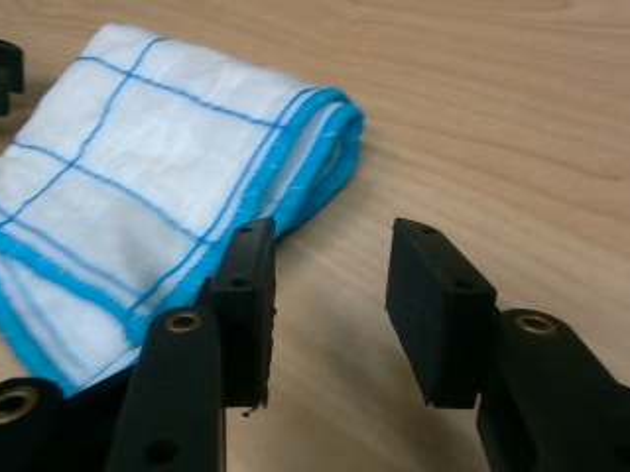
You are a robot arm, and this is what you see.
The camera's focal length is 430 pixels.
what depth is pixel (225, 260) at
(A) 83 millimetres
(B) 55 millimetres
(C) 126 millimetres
A
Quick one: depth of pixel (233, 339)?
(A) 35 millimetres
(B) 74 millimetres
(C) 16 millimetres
B
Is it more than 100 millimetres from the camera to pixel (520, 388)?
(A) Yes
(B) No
B
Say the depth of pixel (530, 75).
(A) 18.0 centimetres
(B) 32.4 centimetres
A
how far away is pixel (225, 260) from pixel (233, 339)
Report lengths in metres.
0.016 metres
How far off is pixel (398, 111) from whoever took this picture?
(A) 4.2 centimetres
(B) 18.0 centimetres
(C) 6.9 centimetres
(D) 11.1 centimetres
B
